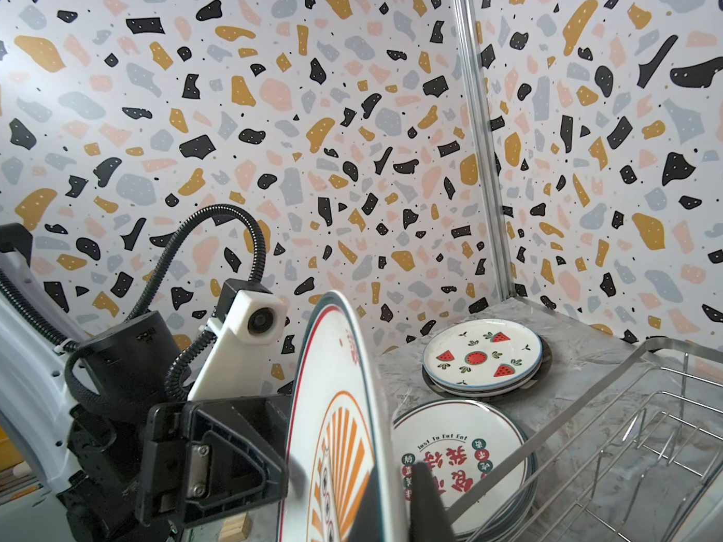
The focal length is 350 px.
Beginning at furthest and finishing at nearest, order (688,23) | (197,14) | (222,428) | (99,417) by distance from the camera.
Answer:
(197,14) → (688,23) → (99,417) → (222,428)

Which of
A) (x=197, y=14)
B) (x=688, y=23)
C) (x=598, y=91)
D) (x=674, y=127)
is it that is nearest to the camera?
(x=688, y=23)

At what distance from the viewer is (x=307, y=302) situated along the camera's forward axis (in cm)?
79.4

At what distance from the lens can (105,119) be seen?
2.206 feet

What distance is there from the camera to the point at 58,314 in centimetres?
36.3

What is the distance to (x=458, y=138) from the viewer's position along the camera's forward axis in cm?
80.0

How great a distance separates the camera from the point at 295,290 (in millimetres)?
785

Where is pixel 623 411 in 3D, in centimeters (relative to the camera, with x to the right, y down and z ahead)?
(35.6, 17.9, 42.9)

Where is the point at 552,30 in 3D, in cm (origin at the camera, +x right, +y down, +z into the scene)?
(32.0, -37.6, 55.9)

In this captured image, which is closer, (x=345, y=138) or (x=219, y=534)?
(x=219, y=534)

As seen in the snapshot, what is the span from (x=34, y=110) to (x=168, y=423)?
2.223 feet

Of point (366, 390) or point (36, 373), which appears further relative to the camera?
point (36, 373)

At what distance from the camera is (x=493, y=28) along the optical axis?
2.248 ft

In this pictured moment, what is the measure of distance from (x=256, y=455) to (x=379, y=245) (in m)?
0.63

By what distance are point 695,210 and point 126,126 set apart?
91.4 centimetres

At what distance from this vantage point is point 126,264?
0.71m

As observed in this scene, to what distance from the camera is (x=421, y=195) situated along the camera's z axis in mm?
807

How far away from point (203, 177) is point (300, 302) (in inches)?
11.66

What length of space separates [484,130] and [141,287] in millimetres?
780

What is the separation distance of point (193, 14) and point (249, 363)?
67.3 cm

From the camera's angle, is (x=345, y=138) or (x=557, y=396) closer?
(x=557, y=396)

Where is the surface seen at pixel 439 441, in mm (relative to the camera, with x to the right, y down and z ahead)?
(109, 219, 461)

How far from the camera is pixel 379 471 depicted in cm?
7.0
